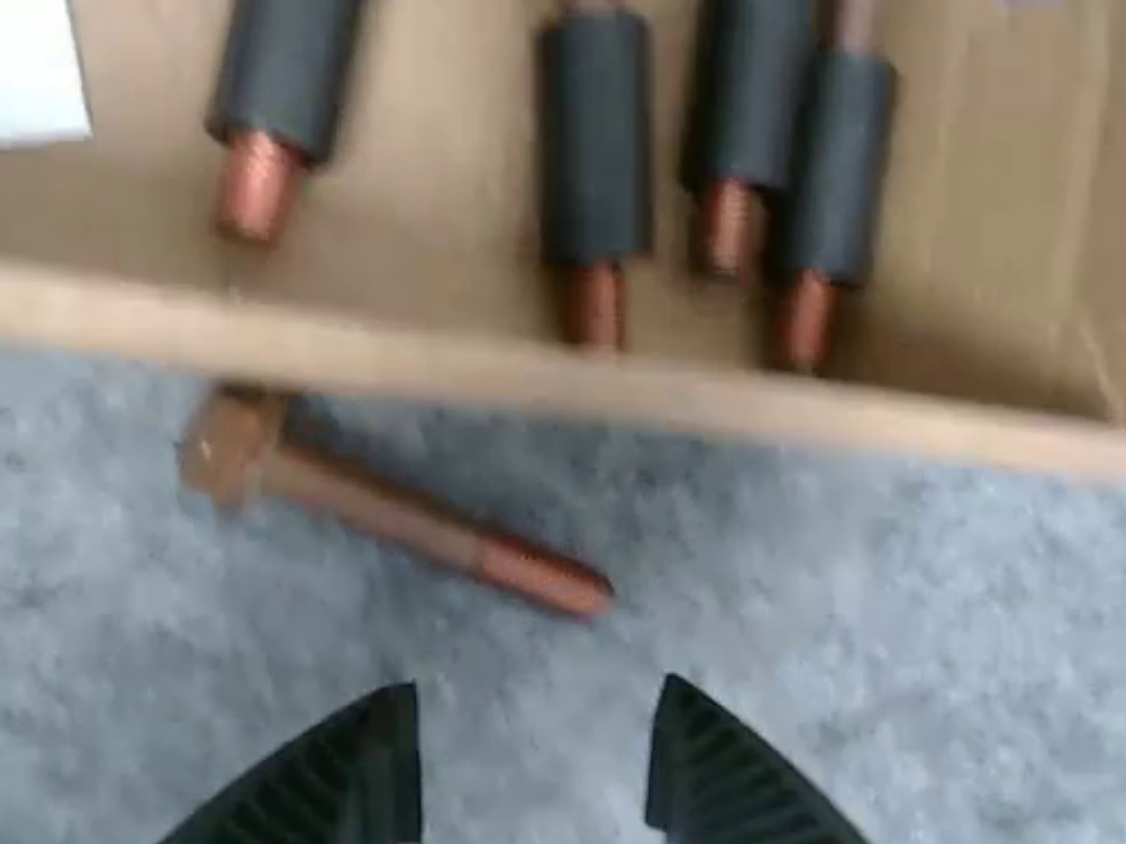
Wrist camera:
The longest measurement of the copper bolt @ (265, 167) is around 1.4 centimeters.
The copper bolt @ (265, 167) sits 14.1 centimeters from the camera.
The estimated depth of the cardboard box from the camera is 15.3 centimeters.
